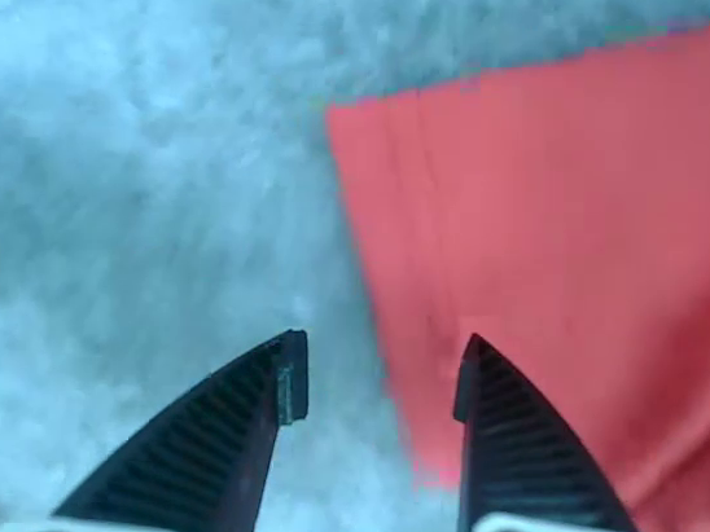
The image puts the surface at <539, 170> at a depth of 11.1 cm.
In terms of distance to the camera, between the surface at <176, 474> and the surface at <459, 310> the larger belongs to the surface at <459, 310>.
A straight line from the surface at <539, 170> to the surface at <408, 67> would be 3.2 cm long.
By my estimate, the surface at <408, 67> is 10.3 cm from the camera.
